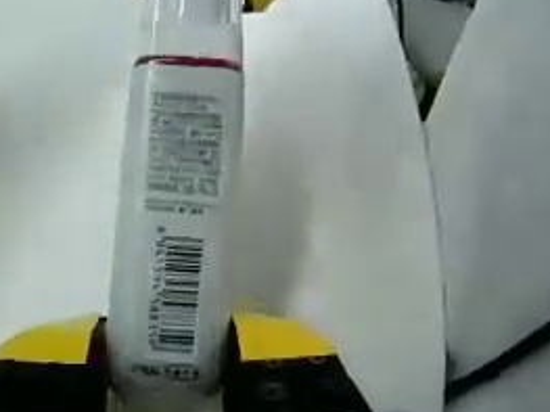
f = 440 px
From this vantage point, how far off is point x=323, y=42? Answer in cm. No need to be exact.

Estimated at 27 centimeters.

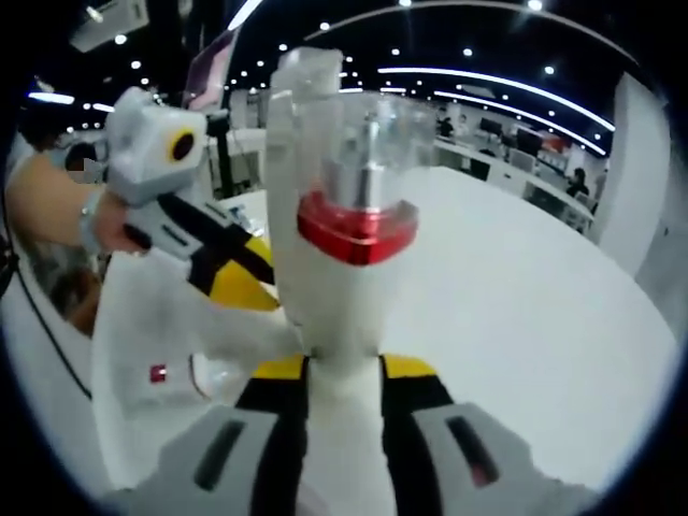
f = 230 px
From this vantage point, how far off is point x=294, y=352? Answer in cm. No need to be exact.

Estimated at 16 centimeters.

